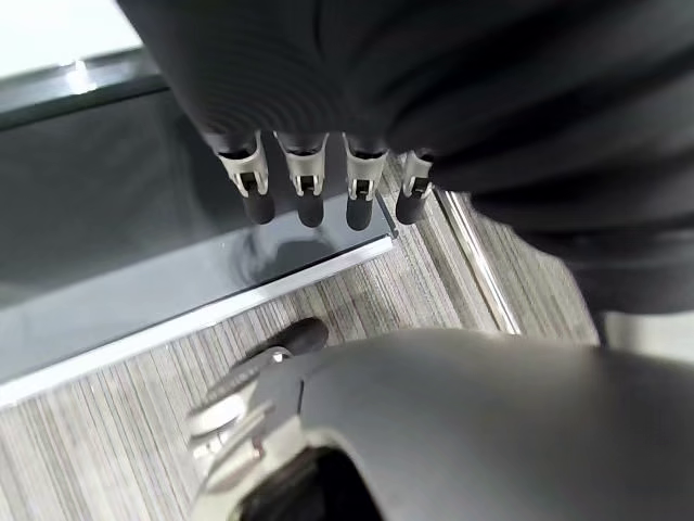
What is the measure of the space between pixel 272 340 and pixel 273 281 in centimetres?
17.6

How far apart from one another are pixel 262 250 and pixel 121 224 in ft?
0.579

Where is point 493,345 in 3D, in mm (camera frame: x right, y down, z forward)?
(36, 17, 87)

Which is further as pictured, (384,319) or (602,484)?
(384,319)

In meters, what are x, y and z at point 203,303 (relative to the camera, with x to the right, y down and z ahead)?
(-0.196, 0.030, 0.438)

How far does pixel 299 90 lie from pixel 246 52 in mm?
12

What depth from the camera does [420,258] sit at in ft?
2.258

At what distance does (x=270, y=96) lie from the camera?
75 mm

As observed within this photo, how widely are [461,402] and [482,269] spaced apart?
688 millimetres

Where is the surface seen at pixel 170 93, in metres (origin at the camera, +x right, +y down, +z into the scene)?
(-0.257, -0.260, 0.473)

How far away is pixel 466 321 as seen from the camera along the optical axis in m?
0.692

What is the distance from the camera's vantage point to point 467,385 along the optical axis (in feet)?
0.258

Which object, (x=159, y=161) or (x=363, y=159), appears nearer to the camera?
(x=363, y=159)

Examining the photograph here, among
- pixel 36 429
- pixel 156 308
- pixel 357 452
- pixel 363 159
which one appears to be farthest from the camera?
pixel 36 429

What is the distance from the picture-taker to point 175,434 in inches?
21.43

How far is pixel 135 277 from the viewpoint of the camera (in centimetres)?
42.8

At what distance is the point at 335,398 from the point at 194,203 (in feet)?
1.432

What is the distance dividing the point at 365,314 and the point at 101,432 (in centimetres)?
46.3

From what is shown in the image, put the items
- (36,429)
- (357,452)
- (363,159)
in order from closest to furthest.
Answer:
(357,452) → (363,159) → (36,429)

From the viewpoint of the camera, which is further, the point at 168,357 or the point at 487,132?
the point at 168,357

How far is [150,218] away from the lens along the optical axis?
1.452 feet

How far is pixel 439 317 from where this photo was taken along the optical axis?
68.0cm

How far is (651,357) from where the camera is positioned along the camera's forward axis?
0.068 meters
